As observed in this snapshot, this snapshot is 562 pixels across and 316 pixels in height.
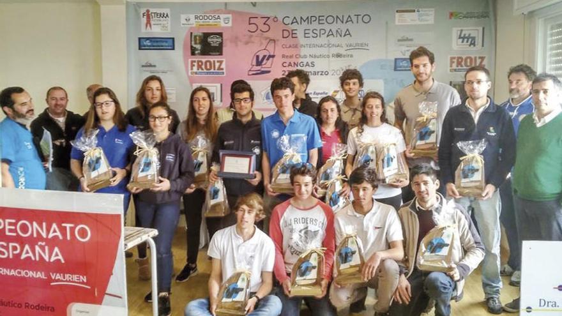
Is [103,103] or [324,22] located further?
[324,22]

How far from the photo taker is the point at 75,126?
159 inches

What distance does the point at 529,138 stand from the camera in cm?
306

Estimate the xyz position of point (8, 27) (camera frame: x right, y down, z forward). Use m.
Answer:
(-2.75, -1.32, 5.12)

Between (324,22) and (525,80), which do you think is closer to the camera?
(525,80)

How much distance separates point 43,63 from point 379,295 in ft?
13.4

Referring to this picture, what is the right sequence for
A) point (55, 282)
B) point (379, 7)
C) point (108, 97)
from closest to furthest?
point (55, 282) → point (108, 97) → point (379, 7)

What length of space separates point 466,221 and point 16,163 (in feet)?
9.24

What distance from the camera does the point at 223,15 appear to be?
4.91 m

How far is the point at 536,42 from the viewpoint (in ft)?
13.3

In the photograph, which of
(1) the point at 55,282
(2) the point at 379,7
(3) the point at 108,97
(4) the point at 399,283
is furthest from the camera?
(2) the point at 379,7

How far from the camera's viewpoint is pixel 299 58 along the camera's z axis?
4.96 meters

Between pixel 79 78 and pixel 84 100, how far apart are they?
228mm

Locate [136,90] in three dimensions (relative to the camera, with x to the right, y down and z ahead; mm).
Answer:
(-1417, -666, 4980)

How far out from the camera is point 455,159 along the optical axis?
10.5 feet

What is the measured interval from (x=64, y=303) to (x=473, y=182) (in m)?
2.37

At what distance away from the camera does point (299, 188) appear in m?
2.98

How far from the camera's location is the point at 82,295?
2186 millimetres

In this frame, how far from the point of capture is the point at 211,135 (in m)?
3.68

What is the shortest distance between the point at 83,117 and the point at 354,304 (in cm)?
252

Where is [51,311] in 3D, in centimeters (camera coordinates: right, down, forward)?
(-101, 67, 223)

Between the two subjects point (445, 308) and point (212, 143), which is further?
point (212, 143)

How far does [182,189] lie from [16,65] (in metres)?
2.99
